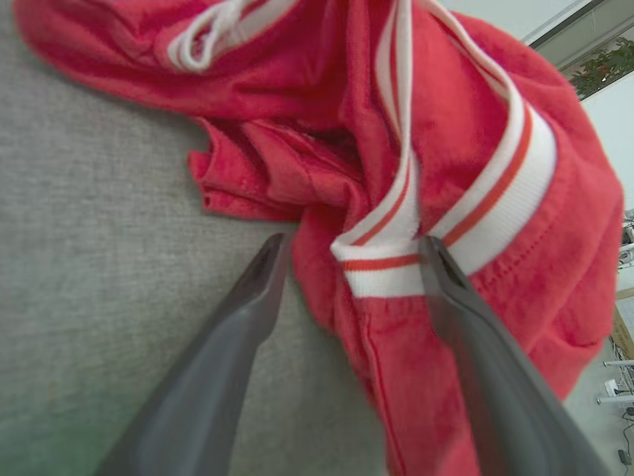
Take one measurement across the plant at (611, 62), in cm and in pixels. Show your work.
True span ~ 32.5 cm
Edges: (603, 47), (619, 77)
Apparent span = sqrt((619 - 603)**2 + (77 - 47)**2) = 34 px
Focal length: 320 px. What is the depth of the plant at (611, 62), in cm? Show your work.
Distance from the camera = focal length * true span / apparent span = 320 * 32.5 / 34 = 305.9 cm
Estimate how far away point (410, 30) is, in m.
0.09
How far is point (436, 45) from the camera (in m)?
0.10
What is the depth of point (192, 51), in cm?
9.1
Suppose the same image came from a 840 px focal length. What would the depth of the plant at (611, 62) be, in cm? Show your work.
Distance from the camera = focal length * true span / apparent span = 840 * 32.5 / 34 = 802.9 cm
